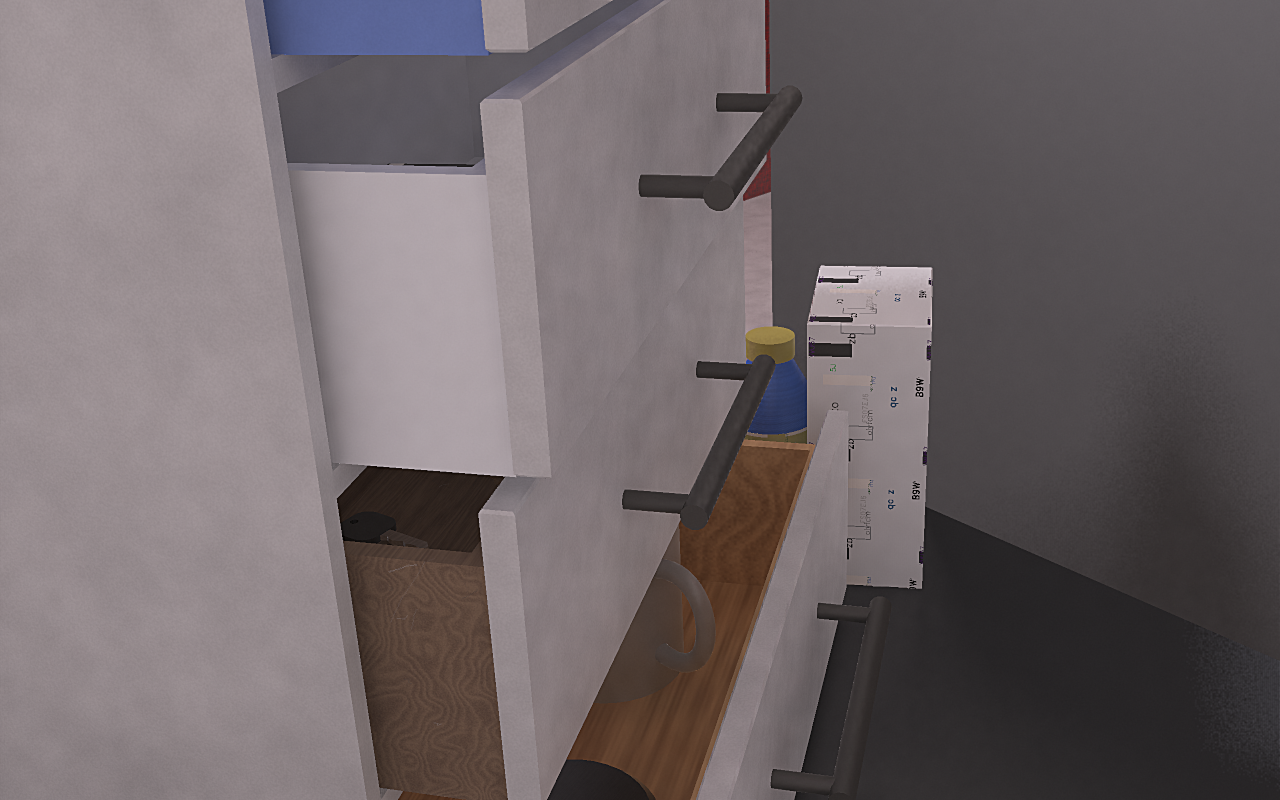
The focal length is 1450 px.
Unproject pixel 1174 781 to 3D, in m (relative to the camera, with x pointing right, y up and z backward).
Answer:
(0.256, -0.183, -0.696)

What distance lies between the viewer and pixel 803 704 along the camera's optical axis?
0.691 meters

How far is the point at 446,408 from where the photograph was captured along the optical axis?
1.433 ft

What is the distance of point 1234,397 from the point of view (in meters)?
1.048

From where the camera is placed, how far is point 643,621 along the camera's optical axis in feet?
2.427

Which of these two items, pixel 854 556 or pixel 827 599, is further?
pixel 854 556

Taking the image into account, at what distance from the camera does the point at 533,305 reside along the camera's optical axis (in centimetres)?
41.3

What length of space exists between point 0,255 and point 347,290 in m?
0.106

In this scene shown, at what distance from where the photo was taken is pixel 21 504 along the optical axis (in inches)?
18.65

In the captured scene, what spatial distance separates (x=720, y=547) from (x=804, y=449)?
0.083 m

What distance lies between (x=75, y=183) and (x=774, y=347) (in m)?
0.518

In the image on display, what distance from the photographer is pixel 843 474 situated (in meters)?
0.797

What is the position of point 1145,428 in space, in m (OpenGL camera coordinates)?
(0.388, -0.022, -1.116)

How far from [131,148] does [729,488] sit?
1.576 feet

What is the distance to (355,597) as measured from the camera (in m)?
0.475

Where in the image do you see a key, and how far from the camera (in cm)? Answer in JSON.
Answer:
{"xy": [376, 530], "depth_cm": 66.4}

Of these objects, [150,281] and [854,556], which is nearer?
[150,281]
